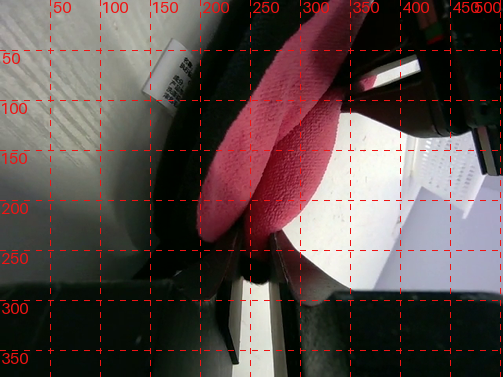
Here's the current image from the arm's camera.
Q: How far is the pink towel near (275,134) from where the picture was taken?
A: The distance between the lens and the pink towel near (275,134) is 4.6 inches.
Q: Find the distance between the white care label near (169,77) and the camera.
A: The distance from the camera to the white care label near (169,77) is 4.0 inches.
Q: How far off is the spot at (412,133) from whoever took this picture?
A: From where the picture was taken, the spot at (412,133) is about 4.7 inches away.
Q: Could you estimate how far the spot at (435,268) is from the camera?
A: The picture puts the spot at (435,268) at a depth of 27.2 inches.
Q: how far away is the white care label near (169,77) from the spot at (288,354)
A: The actual distance between the spot at (288,354) and the white care label near (169,77) is close to 3.5 inches.
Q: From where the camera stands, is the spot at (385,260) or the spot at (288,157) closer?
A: Weighing the spot at (385,260) against the spot at (288,157) for camera distance, the nearer is the spot at (288,157).
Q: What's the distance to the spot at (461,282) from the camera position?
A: From the viewpoint of this photo, the spot at (461,282) is 26.0 inches away.
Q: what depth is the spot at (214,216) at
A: The spot at (214,216) has a depth from the camera of 4.4 inches.
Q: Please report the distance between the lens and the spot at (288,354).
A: From where the picture was taken, the spot at (288,354) is about 2.4 inches away.
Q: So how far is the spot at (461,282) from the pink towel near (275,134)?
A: distance from the spot at (461,282) to the pink towel near (275,134) is roughly 28.7 inches
